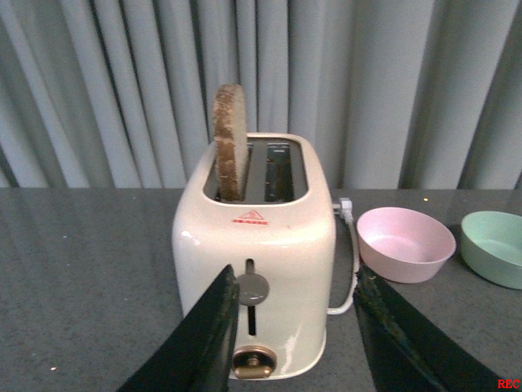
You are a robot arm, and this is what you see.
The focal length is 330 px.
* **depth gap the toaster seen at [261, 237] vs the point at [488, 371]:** 6.2 inches
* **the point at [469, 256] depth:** 16.0 inches
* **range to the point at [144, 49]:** 18.8 inches
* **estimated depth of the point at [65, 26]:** 19.0 inches
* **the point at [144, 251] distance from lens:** 18.0 inches
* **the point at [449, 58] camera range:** 19.6 inches
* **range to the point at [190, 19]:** 18.2 inches
